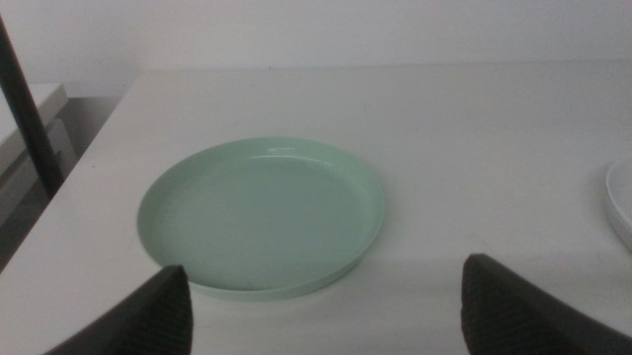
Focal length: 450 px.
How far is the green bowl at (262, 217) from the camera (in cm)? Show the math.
Real span ≈ 17.6 cm
Opposite edges: (136, 218), (383, 218)
Span in pixels = 383 − 136 = 247 px
Distance from the camera = focal length × real span / span in pixels = 450 × 17.6 / 247 = 32.1 cm
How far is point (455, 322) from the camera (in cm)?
26.0
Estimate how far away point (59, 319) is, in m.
0.268
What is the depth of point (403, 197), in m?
0.363
